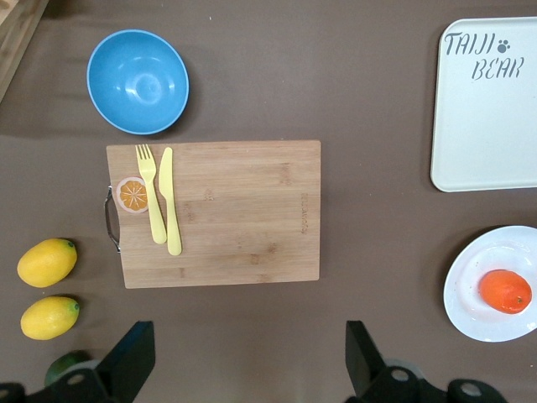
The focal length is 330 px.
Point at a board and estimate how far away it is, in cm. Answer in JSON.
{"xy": [217, 214], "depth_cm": 52.7}
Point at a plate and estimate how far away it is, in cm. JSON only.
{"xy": [463, 290], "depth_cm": 59.1}
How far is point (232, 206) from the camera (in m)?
0.53
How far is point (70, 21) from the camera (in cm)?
46.3
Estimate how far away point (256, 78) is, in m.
0.50
